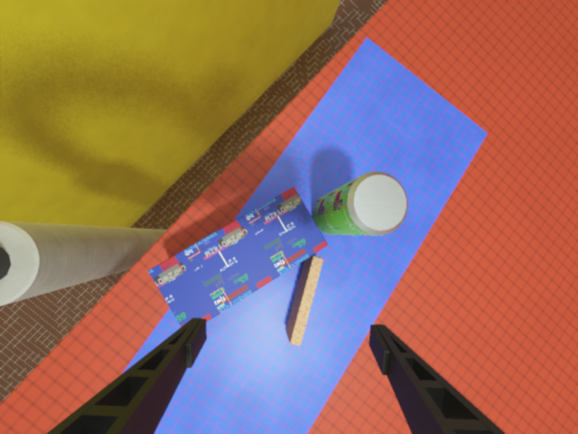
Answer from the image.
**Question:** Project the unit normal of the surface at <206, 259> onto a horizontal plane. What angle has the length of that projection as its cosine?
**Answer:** 90 degrees

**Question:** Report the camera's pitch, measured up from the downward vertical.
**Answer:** 9 degrees

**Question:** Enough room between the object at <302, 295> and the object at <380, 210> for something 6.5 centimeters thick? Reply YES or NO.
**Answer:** NO

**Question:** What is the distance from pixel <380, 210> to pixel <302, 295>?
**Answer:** 13.7 centimeters

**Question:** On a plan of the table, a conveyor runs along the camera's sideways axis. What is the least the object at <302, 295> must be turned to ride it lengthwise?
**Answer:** 74 degrees

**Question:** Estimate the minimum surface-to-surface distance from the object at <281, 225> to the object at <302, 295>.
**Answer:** 0.6 centimeters

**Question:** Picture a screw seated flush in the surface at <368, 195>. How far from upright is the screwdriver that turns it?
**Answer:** 0 degrees

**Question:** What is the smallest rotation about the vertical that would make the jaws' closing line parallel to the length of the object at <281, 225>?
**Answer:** 33 degrees

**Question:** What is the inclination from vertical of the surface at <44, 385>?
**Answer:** 90 degrees

